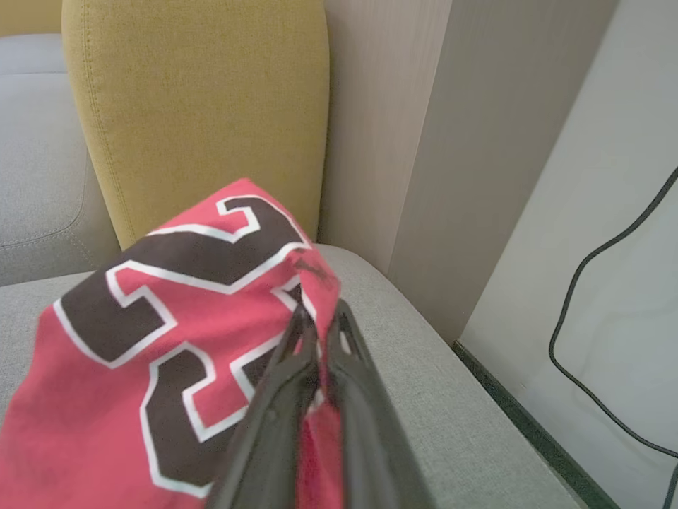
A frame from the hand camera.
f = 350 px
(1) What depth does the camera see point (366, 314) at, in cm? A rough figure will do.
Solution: 35
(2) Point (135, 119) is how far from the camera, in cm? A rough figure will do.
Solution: 37
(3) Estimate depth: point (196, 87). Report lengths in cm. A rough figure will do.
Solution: 38
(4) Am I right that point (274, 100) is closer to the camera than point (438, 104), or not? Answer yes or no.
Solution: No
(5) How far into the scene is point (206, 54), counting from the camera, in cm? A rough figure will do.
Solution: 37
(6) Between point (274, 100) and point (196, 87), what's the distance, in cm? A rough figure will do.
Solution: 9
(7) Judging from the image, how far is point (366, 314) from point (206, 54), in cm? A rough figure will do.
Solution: 32
